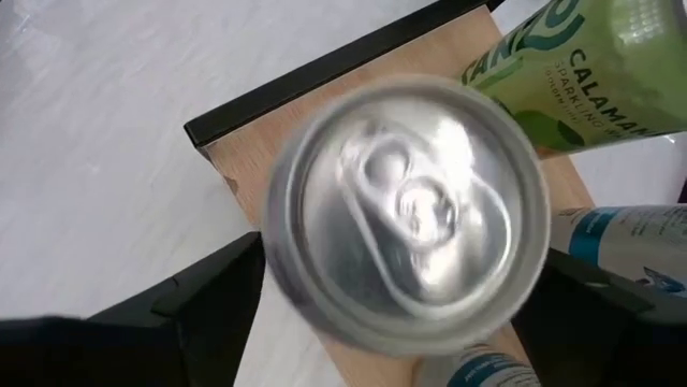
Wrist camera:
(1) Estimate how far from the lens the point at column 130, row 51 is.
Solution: Approximately 12.3 inches.
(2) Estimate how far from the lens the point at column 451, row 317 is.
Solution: Approximately 2.9 inches.
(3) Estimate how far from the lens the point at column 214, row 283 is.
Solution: Approximately 2.9 inches.
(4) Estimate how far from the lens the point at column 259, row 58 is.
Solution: Approximately 13.3 inches.
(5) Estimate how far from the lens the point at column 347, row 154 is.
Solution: Approximately 3.1 inches.
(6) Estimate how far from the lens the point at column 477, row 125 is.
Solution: Approximately 3.1 inches.
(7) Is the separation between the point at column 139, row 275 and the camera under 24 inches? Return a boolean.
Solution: True
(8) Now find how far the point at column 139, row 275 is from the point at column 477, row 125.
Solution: Roughly 12.3 inches in a straight line.
